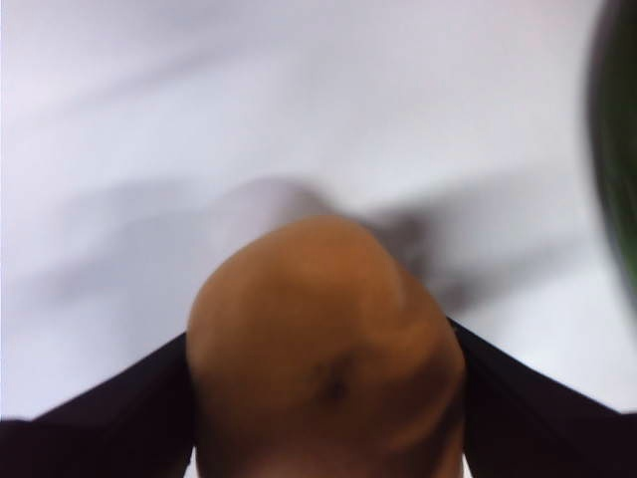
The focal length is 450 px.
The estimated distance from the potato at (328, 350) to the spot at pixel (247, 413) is 2 centimetres.
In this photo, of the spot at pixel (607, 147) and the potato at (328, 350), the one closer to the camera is the potato at (328, 350).
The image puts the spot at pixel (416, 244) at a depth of 16 centimetres.
